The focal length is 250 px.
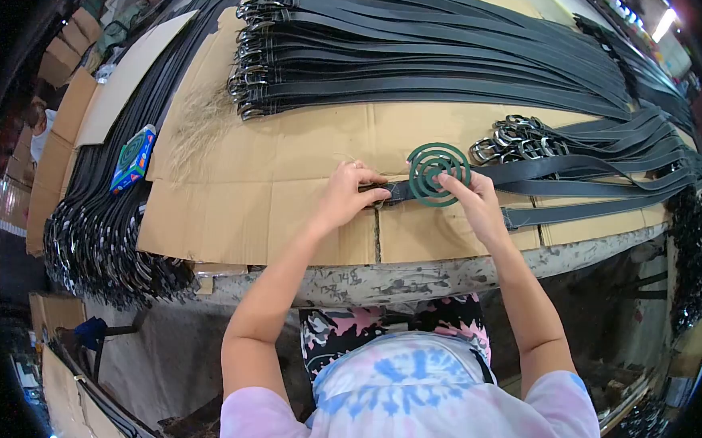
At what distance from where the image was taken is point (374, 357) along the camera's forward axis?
1.094 ft

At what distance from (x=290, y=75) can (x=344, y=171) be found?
25.6cm

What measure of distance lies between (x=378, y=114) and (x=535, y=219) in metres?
0.358

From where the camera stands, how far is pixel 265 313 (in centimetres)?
29.3

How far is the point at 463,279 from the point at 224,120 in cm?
55.1

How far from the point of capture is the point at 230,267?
396 mm

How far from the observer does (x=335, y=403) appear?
0.235 meters

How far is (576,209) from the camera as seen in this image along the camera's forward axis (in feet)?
1.166

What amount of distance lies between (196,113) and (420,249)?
0.531 metres

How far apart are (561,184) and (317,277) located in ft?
1.589

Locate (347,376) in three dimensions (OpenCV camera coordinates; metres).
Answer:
(-0.007, 0.243, 0.324)

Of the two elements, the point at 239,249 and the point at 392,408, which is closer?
the point at 392,408

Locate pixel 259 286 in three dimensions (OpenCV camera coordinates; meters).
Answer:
(-0.120, 0.089, 0.299)

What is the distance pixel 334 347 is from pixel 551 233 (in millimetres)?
461

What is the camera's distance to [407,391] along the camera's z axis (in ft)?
0.799

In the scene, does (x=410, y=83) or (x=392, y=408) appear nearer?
(x=392, y=408)

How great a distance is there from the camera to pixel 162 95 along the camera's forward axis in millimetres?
474

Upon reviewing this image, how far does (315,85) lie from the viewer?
0.422m

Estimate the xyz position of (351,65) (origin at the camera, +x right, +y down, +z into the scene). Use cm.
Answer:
(-0.1, -29.9, 41.1)

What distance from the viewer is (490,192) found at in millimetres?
285
